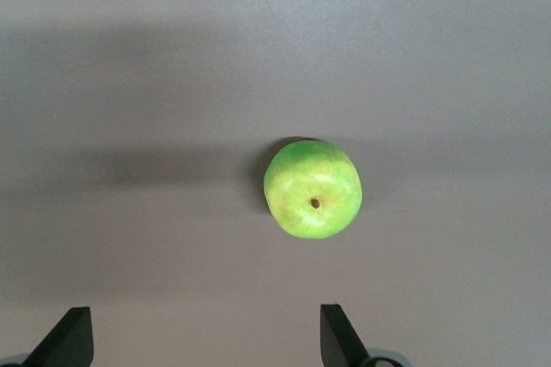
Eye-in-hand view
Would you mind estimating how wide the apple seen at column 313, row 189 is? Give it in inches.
approximately 3.0 inches
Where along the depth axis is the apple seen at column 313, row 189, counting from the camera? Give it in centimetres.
approximately 30.2 centimetres
